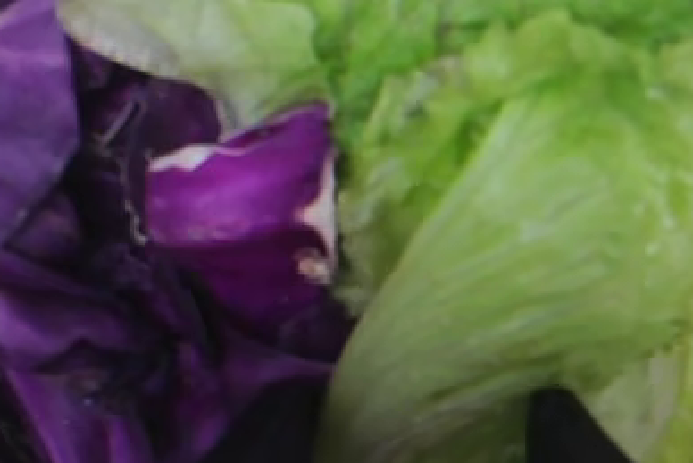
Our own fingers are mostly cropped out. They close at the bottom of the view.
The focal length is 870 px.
tool tip to the purple cabbage near column 24, row 263 - 0.064 m.
the light-green lettuce near column 561, row 172 offset from gripper (L/R) - Right by 0.016 m.
